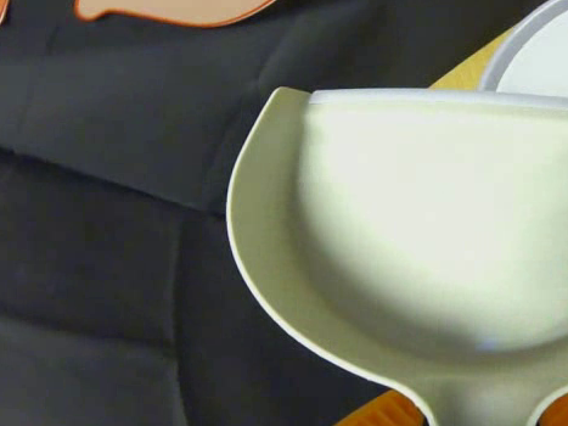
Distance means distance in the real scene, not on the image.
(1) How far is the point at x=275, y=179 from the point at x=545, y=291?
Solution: 0.130 m
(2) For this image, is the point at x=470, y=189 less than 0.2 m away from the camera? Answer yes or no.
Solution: Yes
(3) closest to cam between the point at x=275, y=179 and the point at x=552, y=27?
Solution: The point at x=275, y=179
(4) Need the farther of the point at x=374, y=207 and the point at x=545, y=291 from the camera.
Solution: The point at x=374, y=207
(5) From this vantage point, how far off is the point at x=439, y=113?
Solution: 0.161 m
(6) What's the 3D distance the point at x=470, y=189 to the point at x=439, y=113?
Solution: 0.043 m
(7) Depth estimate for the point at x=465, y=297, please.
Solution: 0.140 m
